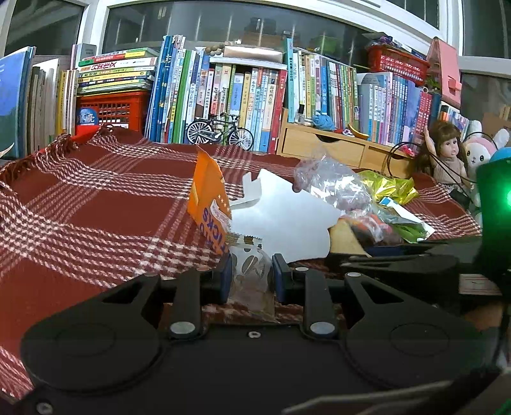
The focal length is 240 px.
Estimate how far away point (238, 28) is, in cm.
71.4
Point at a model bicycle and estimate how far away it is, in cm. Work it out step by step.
Location: (201, 132)
Edge pixels: (188, 126), (251, 133)
Apparent size = sqrt((251 - 188)^2 + (133 - 126)^2) = 63 px
Real size: about 16.8 cm
Depth = focal length * real size / apparent size = 240 * 16.8 / 63 = 64.0 cm
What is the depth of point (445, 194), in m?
0.49
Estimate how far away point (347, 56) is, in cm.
75.6
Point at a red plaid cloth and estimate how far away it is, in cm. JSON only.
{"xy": [93, 215], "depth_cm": 23.0}
